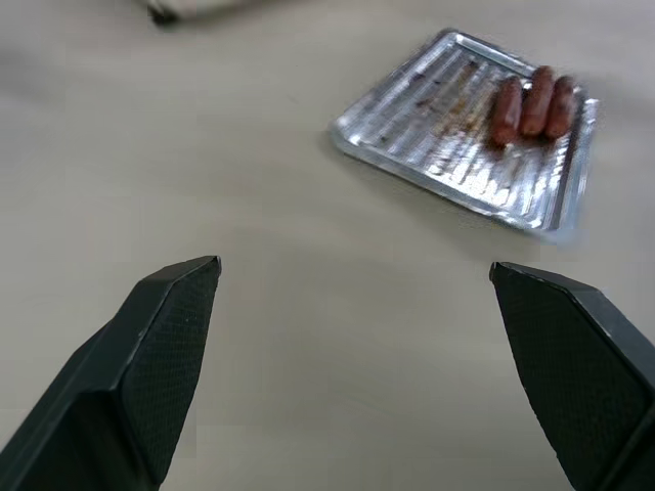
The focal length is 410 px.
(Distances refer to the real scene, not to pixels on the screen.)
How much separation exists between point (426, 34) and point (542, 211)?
195mm

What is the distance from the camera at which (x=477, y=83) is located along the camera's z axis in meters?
0.303

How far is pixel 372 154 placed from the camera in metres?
0.227

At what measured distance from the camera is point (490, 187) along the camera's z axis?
23.1 cm

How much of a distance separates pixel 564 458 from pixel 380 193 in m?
0.154

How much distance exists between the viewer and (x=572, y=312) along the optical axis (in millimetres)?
71

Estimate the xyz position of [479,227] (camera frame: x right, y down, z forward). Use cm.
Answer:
(7.9, -1.0, 21.0)

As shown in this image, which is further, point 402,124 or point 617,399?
point 402,124

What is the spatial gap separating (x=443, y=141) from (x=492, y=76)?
109mm

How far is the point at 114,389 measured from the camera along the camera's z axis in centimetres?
5.5

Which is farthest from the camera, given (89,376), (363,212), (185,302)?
(363,212)

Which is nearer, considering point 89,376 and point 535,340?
point 89,376

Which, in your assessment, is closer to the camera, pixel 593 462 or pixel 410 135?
pixel 593 462

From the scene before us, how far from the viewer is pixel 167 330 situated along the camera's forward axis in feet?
0.227

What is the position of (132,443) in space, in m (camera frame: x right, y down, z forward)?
(-0.029, 0.030, 0.060)

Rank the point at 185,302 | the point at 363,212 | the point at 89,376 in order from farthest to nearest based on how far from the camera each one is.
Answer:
the point at 363,212 > the point at 185,302 > the point at 89,376

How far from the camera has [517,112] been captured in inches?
10.75

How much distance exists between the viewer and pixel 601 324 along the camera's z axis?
6.6cm

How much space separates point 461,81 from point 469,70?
0.071 feet

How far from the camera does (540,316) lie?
3.13 inches

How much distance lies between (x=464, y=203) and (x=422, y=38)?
184 millimetres

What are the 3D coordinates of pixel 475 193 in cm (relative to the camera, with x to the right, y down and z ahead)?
(8.3, -3.0, 22.5)

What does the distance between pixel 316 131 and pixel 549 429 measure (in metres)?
0.191
